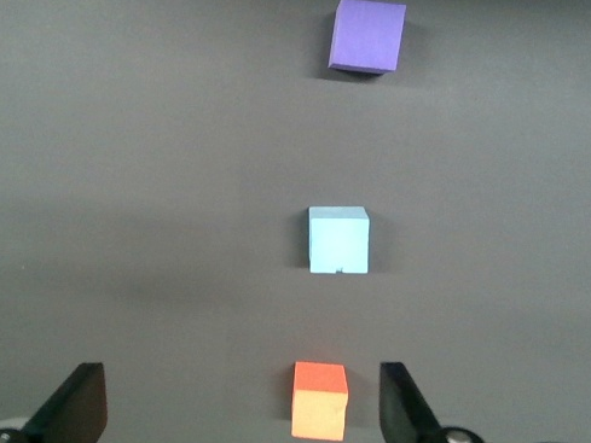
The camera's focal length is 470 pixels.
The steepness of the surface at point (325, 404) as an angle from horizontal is 3 degrees.
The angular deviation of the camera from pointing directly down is 14 degrees.
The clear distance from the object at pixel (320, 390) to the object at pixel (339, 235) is 138 mm.
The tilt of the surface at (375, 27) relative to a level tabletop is 3 degrees.
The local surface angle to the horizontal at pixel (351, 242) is 3 degrees.
